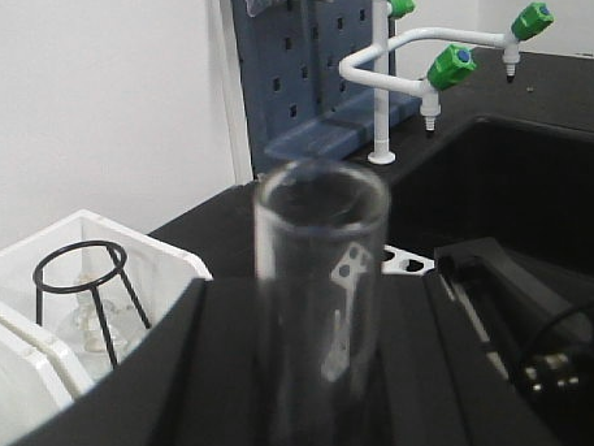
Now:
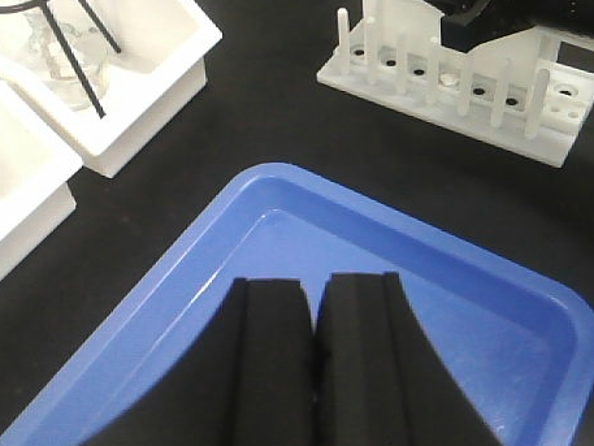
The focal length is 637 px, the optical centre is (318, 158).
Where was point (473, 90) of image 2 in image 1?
hidden
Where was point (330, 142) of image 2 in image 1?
hidden
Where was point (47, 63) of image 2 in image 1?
[84, 335]
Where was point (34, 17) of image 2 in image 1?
[83, 296]
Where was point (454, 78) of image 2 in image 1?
hidden
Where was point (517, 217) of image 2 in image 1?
out of view
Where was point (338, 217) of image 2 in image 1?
out of view
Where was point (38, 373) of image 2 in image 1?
out of view
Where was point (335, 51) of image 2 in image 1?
hidden
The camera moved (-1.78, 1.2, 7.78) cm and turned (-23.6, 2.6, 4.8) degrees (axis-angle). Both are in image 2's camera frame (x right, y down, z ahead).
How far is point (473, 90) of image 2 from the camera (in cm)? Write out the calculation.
In image 1: hidden, so can't triangulate
Depth ≈ 52.5 cm
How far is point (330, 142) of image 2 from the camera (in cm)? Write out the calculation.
In image 1: hidden, so can't triangulate
Depth ≈ 51.6 cm
